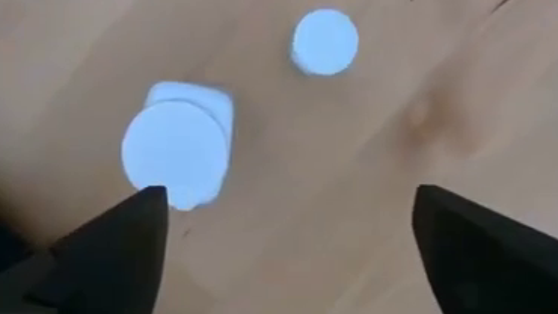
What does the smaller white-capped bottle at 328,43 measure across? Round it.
1 in
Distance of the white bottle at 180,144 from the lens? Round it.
7 in
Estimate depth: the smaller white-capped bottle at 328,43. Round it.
8 in
